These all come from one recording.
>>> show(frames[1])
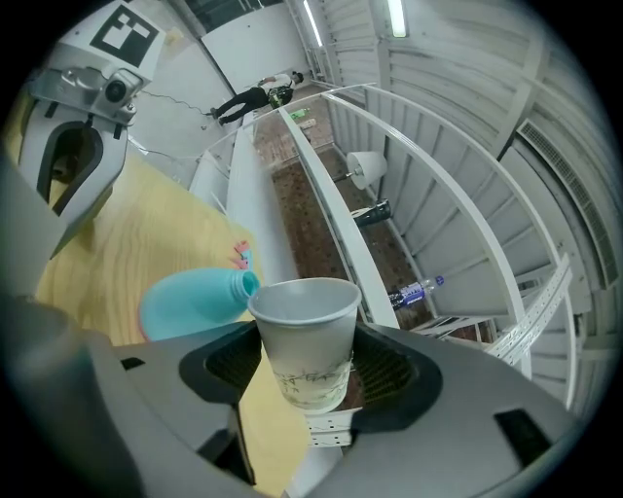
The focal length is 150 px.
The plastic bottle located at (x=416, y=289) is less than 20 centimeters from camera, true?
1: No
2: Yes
1
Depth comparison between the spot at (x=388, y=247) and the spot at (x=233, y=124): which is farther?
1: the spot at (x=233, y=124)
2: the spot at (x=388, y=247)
1
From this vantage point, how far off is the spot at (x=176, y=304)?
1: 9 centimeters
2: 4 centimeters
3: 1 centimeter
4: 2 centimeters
1
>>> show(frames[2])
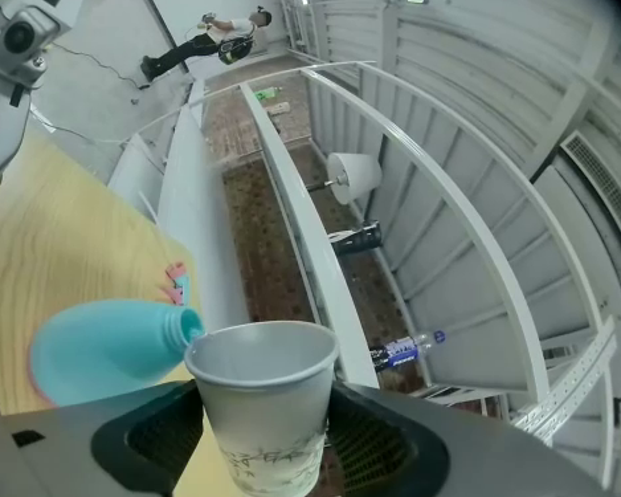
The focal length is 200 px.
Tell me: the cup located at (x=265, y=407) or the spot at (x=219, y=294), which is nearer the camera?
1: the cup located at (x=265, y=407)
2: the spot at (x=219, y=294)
1
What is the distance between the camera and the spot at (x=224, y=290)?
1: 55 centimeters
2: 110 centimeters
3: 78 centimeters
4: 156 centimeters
3
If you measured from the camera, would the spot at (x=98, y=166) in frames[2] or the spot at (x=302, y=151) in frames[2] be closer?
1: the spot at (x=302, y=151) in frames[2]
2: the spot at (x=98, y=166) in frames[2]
2
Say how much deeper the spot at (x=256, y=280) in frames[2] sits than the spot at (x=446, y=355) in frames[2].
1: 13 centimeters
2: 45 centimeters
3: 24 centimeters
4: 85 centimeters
2
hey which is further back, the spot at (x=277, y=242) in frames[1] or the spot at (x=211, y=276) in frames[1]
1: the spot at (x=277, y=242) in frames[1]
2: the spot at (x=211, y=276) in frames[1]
1
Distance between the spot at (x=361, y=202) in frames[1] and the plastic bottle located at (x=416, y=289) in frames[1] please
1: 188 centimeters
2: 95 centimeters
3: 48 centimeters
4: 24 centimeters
2
